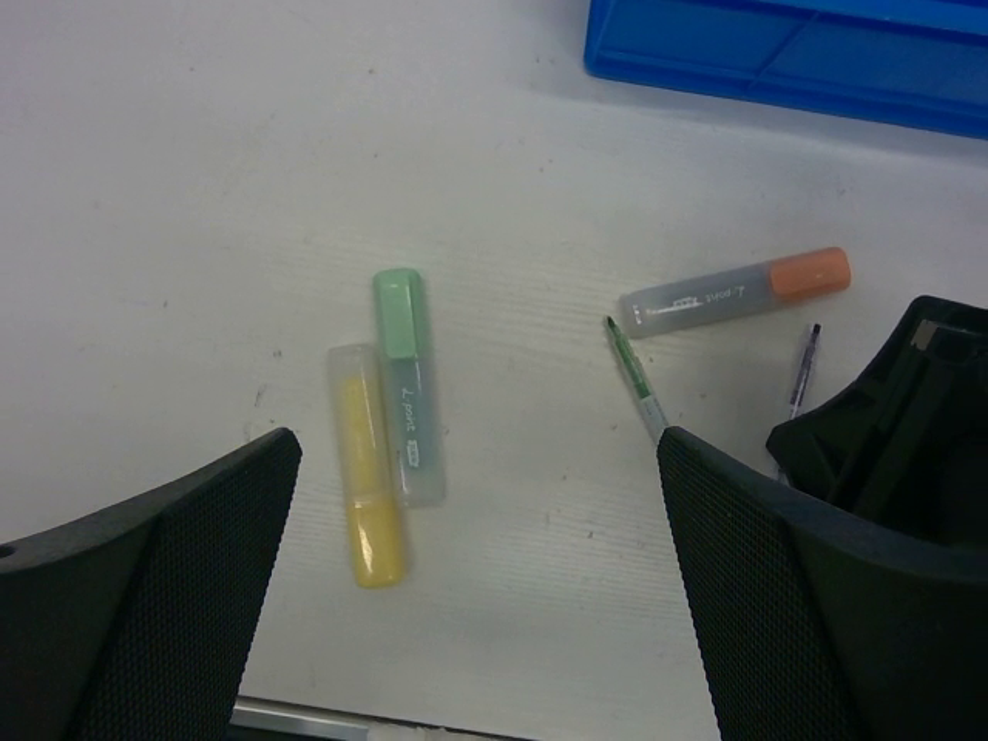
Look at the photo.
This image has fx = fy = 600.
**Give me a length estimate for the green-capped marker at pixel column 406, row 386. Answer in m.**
0.117 metres.

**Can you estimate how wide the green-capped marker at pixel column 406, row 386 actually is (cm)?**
2.6 centimetres.

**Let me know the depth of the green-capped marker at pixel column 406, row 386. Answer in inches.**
11.5 inches.

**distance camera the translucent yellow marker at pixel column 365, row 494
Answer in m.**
0.287 metres.

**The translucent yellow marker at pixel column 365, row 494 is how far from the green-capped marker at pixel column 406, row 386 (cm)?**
5.5 centimetres.

